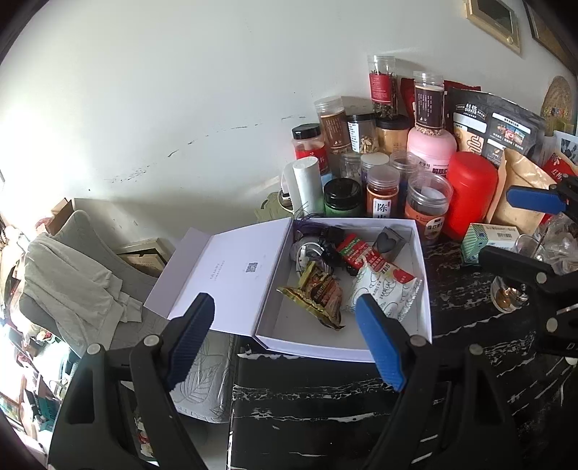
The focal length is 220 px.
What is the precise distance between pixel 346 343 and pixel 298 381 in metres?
0.10

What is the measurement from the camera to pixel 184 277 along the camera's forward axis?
1.665 feet

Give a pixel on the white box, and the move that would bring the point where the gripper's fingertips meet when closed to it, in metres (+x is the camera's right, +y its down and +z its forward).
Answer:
(420,273), offset (0.235, 0.034, 0.201)

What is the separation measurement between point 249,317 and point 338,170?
424 millimetres

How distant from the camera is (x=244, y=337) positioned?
37.7 centimetres

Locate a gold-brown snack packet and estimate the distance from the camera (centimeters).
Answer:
(320,293), 33.4 centimeters

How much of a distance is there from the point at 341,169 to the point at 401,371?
1.777 feet

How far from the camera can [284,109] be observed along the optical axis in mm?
496

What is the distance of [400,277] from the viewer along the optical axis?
375 millimetres

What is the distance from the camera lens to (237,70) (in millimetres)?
418

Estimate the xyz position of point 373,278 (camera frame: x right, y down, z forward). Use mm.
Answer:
(140, 70, 330)

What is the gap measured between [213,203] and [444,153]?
694 millimetres

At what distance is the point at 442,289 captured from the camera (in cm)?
34.1

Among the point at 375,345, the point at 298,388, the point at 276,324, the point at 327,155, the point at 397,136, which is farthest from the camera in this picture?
the point at 327,155

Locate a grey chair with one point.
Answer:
[80,231]

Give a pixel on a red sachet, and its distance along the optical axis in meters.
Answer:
[356, 251], 0.410 meters

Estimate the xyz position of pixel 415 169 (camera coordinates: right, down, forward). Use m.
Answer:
(0.271, -0.135, 0.395)

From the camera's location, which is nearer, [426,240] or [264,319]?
[264,319]

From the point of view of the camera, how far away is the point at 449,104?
0.37m

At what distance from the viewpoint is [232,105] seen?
490mm

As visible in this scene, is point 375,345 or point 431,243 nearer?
point 375,345

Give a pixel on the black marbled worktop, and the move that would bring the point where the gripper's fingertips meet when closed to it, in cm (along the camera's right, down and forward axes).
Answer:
[325, 398], offset (6.2, 21.7, 13.9)

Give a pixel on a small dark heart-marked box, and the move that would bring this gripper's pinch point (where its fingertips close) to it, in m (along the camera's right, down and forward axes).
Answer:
[390, 242], offset (0.198, -0.019, 0.256)
